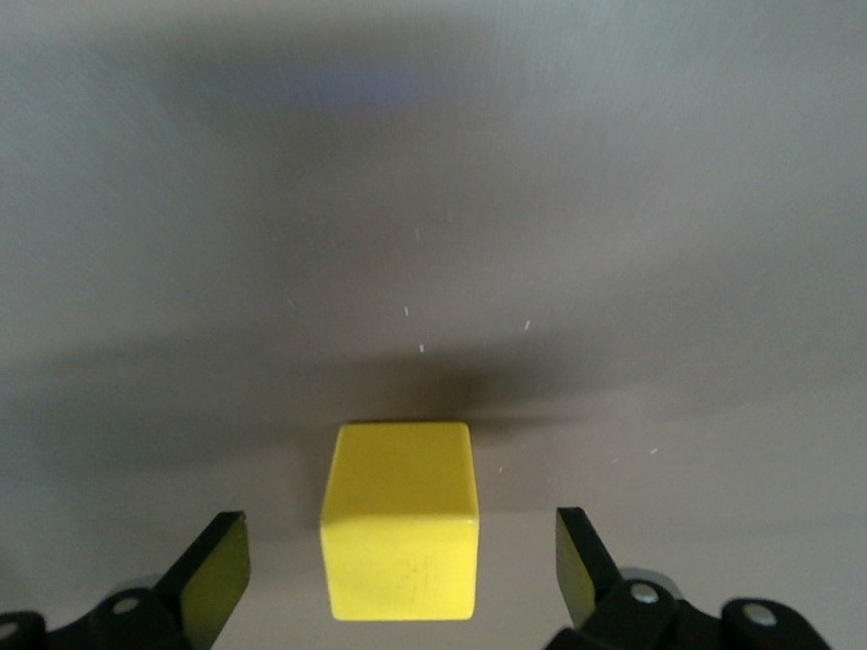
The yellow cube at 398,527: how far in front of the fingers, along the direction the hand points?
around 6 millimetres
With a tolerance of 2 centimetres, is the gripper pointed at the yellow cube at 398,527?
yes
